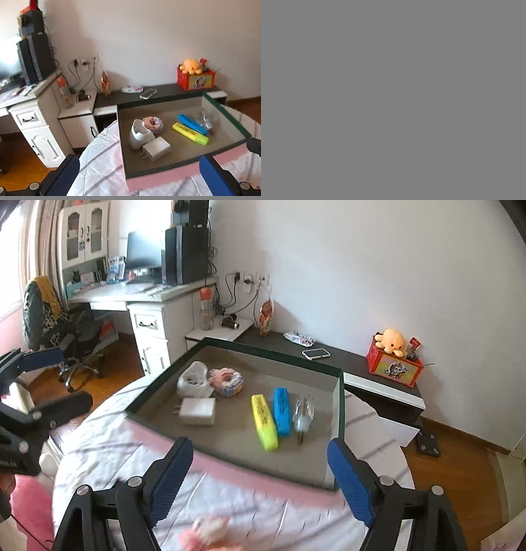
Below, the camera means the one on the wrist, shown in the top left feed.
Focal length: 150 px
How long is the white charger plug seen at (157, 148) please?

Estimated 5.7 cm.

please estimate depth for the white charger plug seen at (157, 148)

It's roughly 29.3 cm from the lens.

